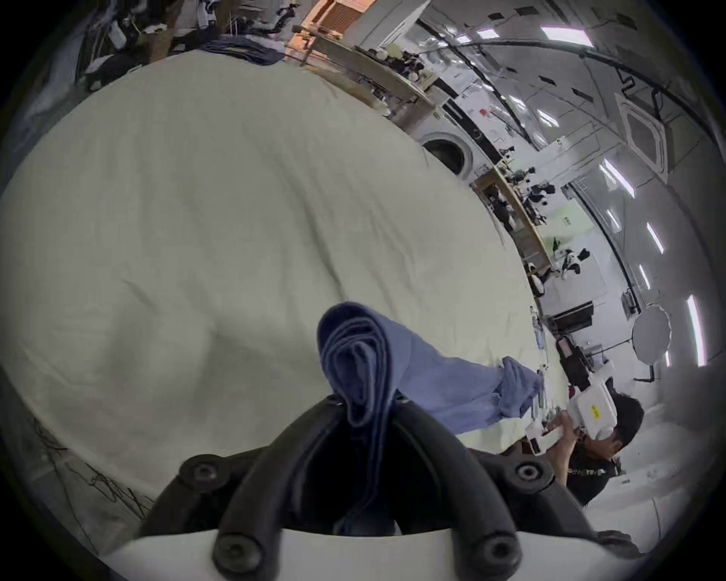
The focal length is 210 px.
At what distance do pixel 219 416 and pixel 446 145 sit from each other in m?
1.593

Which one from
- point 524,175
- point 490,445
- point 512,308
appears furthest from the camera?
point 524,175

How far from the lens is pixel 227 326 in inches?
6.61

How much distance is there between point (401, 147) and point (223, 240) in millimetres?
669

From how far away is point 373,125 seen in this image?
571 mm

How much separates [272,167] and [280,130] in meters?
0.119

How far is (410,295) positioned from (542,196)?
4.721 metres

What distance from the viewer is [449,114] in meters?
0.925

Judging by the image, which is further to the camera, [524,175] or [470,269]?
[524,175]

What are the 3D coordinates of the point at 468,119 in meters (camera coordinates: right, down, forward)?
(0.634, -1.037, 0.928)

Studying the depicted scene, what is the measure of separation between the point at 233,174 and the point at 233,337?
205 mm

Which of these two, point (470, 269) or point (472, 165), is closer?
point (470, 269)

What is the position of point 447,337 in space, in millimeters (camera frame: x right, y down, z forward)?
(144, 80, 348)

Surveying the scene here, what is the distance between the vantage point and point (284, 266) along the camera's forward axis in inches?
8.81

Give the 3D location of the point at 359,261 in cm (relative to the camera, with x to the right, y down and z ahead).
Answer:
(-0.6, -4.0, 29.1)

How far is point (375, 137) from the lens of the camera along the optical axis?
52.5 cm

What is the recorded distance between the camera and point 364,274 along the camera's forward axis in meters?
0.288

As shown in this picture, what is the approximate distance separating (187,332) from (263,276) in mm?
94

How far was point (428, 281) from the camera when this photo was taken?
1.229 ft

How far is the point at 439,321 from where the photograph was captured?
35.2 cm

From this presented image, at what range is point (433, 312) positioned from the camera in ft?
1.147

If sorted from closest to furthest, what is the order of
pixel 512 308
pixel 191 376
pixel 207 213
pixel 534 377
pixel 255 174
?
pixel 191 376 < pixel 207 213 < pixel 255 174 < pixel 534 377 < pixel 512 308
